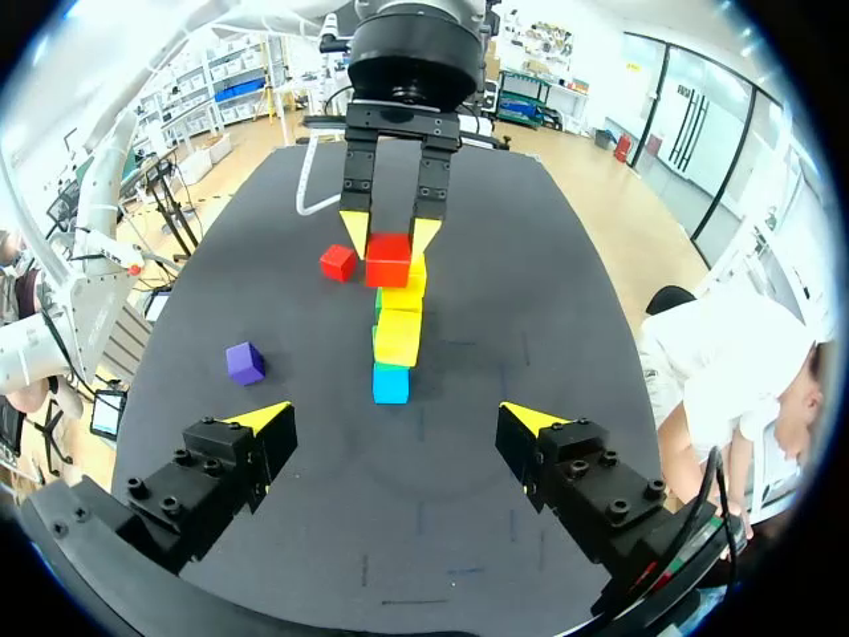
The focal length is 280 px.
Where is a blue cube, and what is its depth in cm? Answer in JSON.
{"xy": [390, 381], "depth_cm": 23.4}
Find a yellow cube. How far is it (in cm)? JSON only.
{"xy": [399, 328], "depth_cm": 19.7}
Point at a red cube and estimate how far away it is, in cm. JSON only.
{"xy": [388, 252], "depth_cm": 19.1}
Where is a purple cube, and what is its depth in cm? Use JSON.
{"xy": [246, 368], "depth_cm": 23.2}
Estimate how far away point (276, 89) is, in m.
1.44
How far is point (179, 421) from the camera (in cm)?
21.8
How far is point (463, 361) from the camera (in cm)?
27.9
